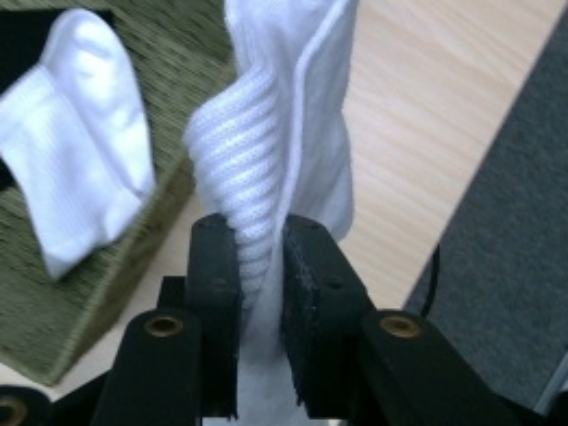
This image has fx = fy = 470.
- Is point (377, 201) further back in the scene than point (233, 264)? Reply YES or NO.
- YES.
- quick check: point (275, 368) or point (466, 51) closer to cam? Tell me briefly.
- Pretty sure it's point (275, 368).
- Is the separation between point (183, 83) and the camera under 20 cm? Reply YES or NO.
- NO.
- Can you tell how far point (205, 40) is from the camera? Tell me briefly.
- The camera is 34.1 cm from point (205, 40).
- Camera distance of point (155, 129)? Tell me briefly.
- Approximately 33.5 cm.
